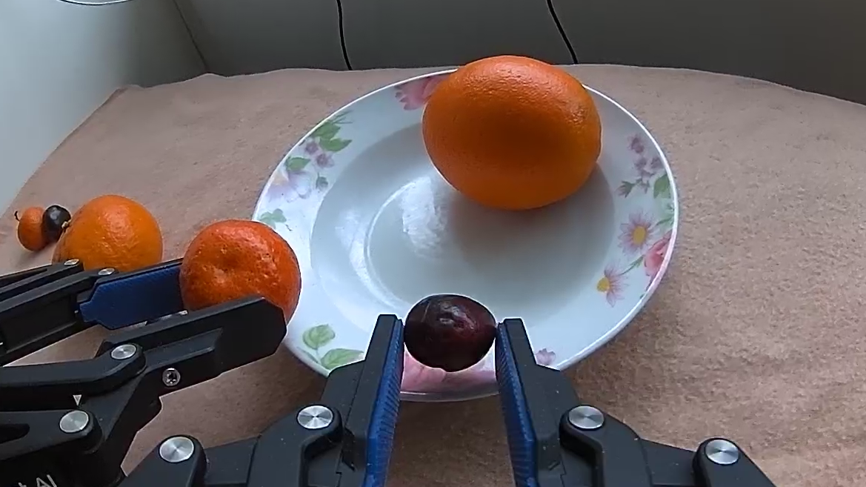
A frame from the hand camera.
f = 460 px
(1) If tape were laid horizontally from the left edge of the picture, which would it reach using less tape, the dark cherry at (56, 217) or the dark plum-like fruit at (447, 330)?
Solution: The dark cherry.
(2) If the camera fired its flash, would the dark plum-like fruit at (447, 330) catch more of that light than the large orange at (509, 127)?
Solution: Yes.
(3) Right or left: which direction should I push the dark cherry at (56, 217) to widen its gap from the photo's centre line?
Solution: Left.
